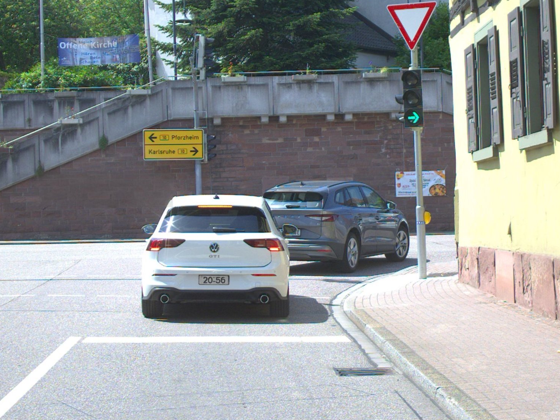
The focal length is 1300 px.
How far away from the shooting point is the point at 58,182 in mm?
43719

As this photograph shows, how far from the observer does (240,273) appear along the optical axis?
14552 mm

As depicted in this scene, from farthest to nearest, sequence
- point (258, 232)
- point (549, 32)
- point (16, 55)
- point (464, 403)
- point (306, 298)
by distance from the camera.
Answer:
1. point (16, 55)
2. point (306, 298)
3. point (258, 232)
4. point (549, 32)
5. point (464, 403)

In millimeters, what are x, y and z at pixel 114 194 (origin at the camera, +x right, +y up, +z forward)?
(-5591, 517, 43714)

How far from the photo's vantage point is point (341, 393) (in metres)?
9.66

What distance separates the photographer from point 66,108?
46245 mm

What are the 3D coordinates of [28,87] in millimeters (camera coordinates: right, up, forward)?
(-9867, 4792, 50914)

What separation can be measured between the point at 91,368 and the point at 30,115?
119 feet

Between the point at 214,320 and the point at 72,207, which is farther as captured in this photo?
the point at 72,207

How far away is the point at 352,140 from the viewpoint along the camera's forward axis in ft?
144

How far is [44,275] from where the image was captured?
22334 mm

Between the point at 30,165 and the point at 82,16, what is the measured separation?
2192 centimetres

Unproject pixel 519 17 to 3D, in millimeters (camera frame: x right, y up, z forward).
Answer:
(2719, 2170, 14723)

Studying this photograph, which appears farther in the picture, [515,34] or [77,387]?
[515,34]

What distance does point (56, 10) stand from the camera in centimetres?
6221

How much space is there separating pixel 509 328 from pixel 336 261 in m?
10.3

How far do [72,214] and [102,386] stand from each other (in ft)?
112

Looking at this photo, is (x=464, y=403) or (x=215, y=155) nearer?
(x=464, y=403)

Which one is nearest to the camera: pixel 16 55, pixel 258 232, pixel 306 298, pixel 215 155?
pixel 258 232

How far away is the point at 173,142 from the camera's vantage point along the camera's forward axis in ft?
141

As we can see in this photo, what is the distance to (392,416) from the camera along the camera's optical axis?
8.74m

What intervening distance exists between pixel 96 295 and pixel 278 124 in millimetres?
25954

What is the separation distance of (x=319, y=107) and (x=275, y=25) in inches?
276
